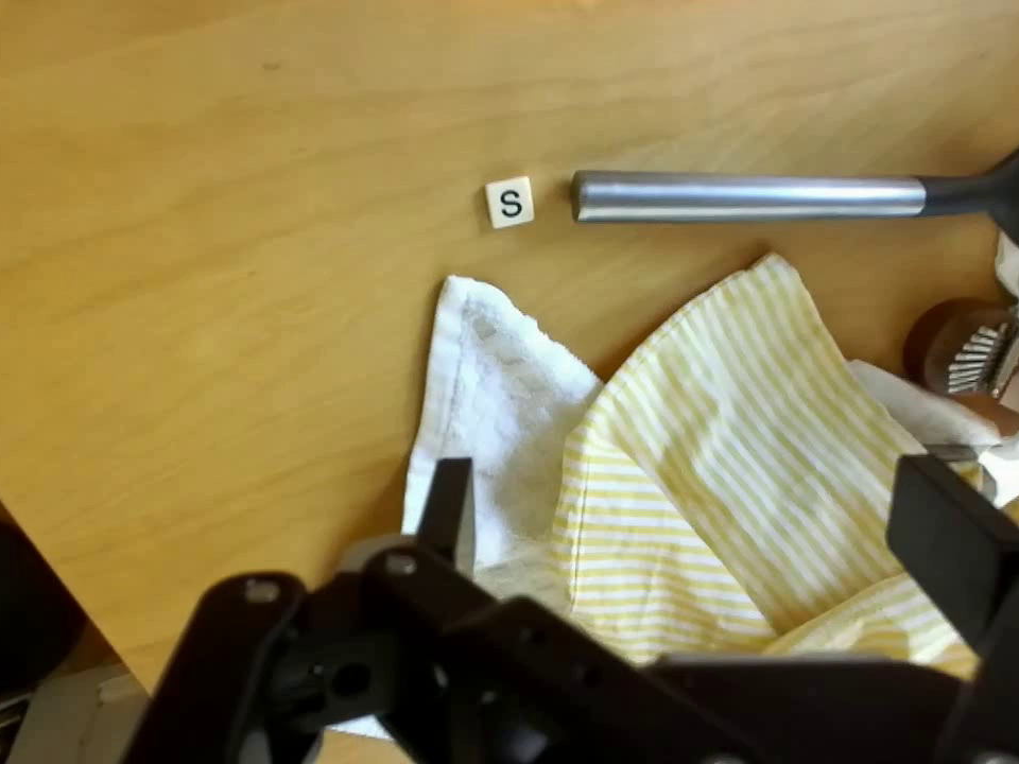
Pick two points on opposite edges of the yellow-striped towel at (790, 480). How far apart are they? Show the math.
Real size ≈ 18.4 cm
Opposite edges: (553, 535), (921, 450)
Size in pixels = √((921 - 553)² + (535 - 450)²) = 378 px
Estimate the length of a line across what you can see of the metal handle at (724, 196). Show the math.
Real size ≈ 15.8 cm
Opposite edges: (573, 196), (926, 196)
Size in pixels = 926 - 573 = 353 px
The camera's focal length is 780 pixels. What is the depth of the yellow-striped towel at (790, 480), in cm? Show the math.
Distance from the camera = focal length × real size / size in pixels = 780 × 18.4 / 378 = 38.0 cm
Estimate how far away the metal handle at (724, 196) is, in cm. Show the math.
Distance from the camera = focal length × real size / size in pixels = 780 × 15.8 / 353 = 34.9 cm
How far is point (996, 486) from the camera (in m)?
0.455
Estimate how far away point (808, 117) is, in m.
0.342
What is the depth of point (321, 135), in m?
0.297
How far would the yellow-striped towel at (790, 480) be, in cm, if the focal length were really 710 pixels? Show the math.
Distance from the camera = focal length × real size / size in pixels = 710 × 18.4 / 378 = 34.6 cm
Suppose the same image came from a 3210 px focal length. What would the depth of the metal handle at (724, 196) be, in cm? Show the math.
Distance from the camera = focal length × real size / size in pixels = 3210 × 15.8 / 353 = 143.7 cm
